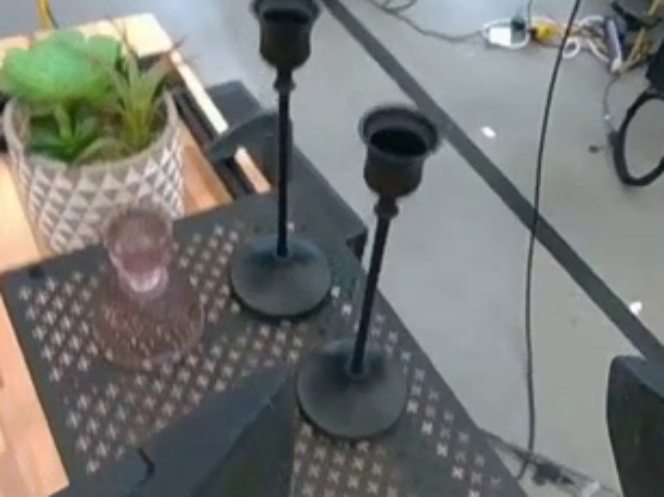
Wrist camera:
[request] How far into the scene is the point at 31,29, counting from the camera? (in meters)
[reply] 2.23
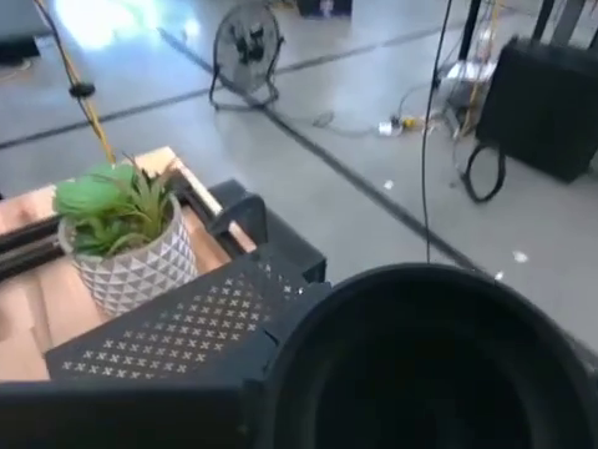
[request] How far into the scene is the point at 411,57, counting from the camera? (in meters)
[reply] 3.28
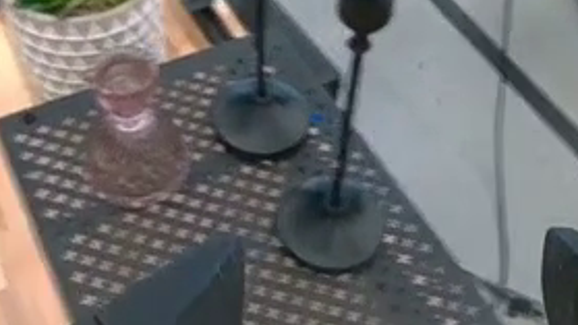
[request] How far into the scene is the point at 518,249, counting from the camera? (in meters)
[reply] 1.60
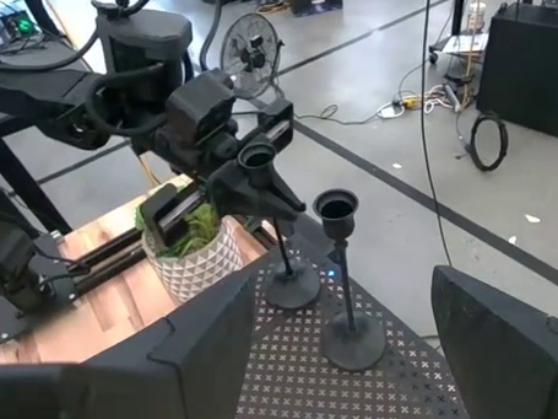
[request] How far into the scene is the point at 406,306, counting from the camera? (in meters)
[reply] 1.57
